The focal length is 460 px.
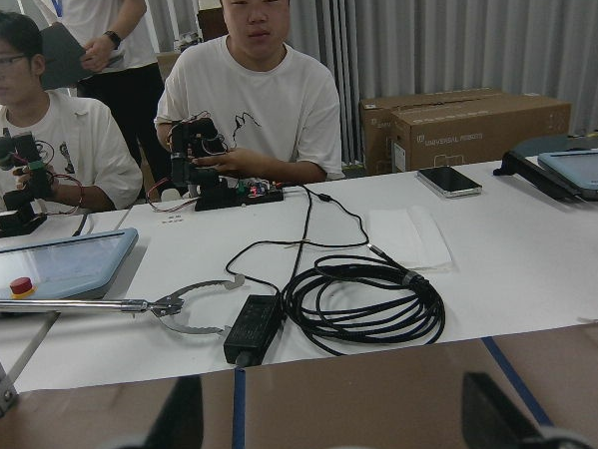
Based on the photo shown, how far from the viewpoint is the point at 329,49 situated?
311.3cm

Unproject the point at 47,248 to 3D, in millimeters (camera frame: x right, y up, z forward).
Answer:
(-465, -45, 854)

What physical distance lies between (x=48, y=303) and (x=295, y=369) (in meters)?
0.42

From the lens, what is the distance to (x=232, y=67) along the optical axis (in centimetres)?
128.0

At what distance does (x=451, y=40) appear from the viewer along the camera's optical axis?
3.17 m

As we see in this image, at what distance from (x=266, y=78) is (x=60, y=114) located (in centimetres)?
61.3

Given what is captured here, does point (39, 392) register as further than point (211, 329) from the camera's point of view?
No

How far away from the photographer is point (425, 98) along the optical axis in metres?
3.14

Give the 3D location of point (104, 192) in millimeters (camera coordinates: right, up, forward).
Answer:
(-557, 93, 1324)

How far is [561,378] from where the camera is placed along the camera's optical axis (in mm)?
396

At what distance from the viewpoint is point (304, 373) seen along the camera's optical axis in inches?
17.01

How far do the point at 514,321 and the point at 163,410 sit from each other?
1.813 ft

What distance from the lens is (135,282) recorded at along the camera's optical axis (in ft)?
2.50

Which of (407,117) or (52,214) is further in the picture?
(407,117)

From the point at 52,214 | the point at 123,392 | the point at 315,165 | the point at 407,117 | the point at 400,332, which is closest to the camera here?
the point at 123,392

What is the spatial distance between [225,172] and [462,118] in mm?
1774

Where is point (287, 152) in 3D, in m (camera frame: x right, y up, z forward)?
(-0.036, 0.216, 1.384)

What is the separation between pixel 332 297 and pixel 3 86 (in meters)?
1.14

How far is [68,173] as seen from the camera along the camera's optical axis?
1360mm

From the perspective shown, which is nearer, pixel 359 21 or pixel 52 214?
pixel 52 214

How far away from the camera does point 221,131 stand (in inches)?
52.81

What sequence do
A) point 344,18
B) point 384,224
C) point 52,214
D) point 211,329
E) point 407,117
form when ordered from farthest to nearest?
point 344,18 → point 407,117 → point 52,214 → point 384,224 → point 211,329

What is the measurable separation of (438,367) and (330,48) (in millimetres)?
2992
